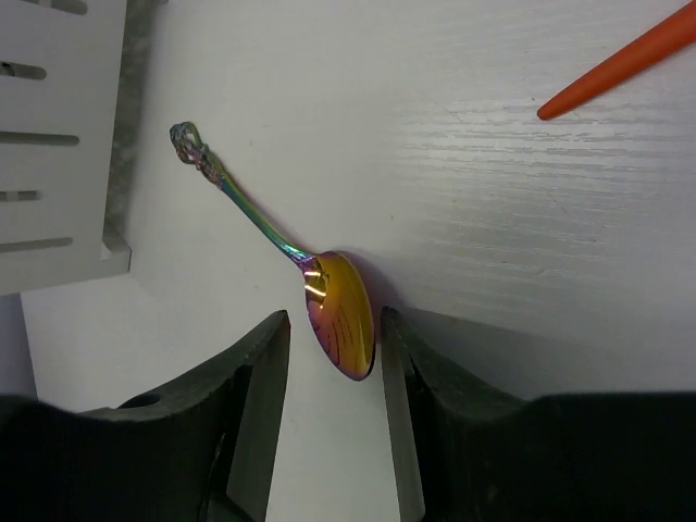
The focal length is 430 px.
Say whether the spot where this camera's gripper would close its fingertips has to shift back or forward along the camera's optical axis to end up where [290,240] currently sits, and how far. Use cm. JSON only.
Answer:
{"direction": "forward", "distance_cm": 2.9}

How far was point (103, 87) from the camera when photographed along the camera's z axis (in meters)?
0.210

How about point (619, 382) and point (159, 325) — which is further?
point (159, 325)

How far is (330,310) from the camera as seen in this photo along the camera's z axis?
0.145 metres

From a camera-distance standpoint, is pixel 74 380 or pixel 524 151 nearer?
pixel 524 151

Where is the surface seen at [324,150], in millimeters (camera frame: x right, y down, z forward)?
(-9, -42, 159)

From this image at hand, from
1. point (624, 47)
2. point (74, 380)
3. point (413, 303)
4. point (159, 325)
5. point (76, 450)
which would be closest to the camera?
point (76, 450)

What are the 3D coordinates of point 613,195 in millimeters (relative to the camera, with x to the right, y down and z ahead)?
(63, -16, 102)

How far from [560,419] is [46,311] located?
52.1 cm

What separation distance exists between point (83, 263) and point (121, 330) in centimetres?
7.2

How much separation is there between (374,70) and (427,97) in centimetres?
2.3

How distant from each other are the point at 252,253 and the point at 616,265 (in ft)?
0.468

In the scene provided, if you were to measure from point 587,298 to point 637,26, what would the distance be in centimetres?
6.3

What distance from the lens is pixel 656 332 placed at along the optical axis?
100 mm

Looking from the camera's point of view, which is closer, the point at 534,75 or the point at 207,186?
the point at 534,75

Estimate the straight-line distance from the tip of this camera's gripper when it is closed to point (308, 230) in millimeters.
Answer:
41

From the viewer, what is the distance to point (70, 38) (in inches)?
7.44

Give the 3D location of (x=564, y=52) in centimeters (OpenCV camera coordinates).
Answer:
(5.2, -5.2, 10.4)

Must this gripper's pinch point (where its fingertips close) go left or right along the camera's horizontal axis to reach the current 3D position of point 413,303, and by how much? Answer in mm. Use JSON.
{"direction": "right", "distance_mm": 26}

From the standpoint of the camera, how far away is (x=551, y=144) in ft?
0.357

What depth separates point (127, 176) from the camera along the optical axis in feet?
0.871

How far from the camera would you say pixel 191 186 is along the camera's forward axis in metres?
0.220

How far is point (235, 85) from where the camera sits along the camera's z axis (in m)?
0.186

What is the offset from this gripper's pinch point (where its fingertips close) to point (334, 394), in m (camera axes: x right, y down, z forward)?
(-0.001, 0.034, 0.027)

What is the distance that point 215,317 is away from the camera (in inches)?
8.86

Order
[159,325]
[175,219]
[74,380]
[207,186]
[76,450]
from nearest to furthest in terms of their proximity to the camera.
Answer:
1. [76,450]
2. [207,186]
3. [175,219]
4. [159,325]
5. [74,380]

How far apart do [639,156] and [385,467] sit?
0.133 meters
